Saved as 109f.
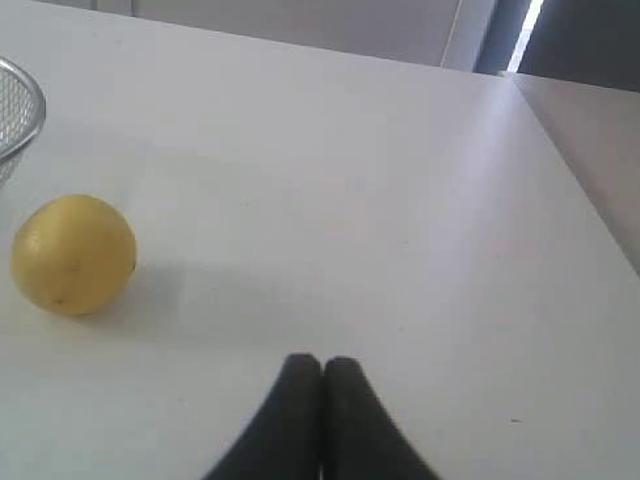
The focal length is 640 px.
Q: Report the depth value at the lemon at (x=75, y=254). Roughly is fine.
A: 312 mm.
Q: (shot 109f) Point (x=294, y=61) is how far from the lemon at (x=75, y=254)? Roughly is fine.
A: 415 mm.
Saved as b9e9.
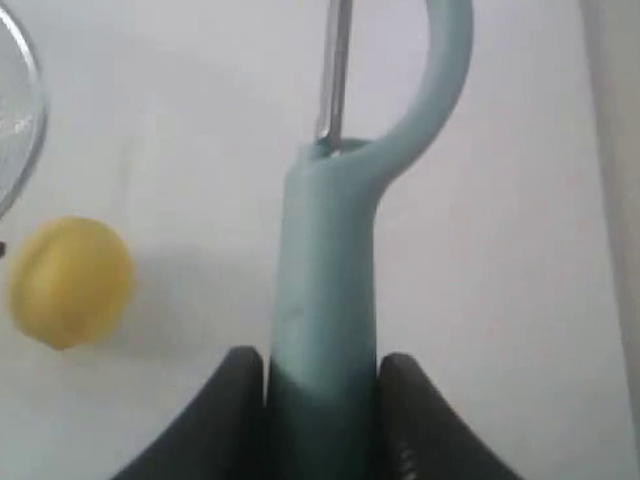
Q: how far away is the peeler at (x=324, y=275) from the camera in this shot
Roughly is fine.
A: 108 mm.
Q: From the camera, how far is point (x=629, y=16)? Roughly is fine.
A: 605 mm.
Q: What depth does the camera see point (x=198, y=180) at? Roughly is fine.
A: 410 mm.
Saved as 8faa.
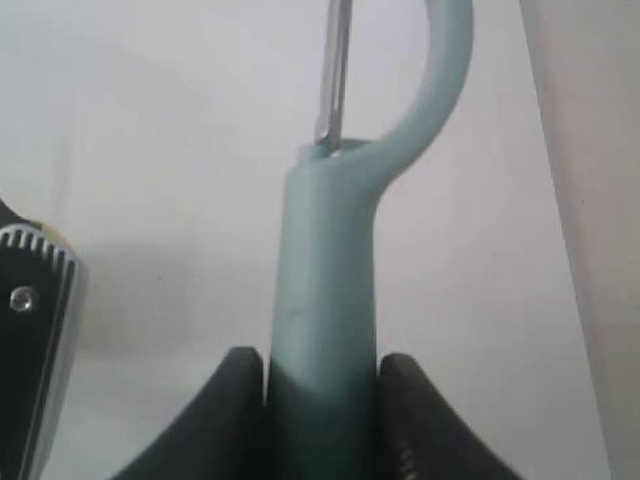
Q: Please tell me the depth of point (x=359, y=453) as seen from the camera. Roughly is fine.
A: 99 mm.
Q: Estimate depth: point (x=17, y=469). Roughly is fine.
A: 153 mm.
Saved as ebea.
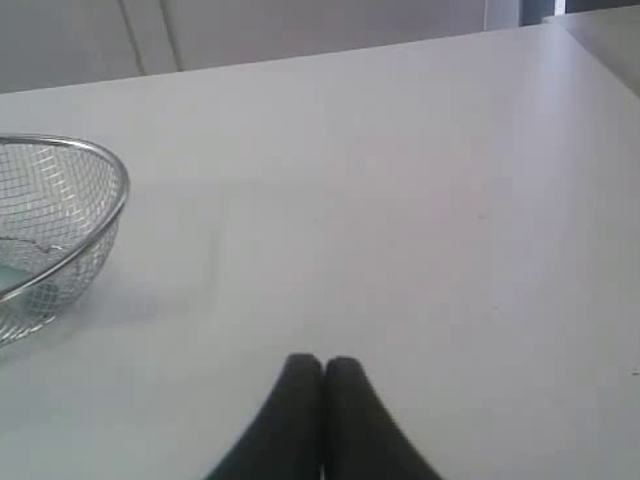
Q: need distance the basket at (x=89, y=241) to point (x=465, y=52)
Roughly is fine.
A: 467 mm.
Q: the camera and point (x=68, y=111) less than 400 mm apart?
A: No.
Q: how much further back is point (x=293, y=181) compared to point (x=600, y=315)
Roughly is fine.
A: 149 mm.
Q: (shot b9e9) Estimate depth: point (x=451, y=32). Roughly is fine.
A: 142 mm.
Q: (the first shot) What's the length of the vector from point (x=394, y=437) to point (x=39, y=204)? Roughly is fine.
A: 377 mm.
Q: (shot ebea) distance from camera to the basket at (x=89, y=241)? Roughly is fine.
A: 351 mm.
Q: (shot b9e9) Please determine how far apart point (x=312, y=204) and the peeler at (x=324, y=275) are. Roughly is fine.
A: 14 mm.
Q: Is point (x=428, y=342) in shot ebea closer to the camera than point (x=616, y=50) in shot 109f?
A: Yes.
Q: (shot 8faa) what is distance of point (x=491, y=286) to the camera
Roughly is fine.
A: 448 mm.
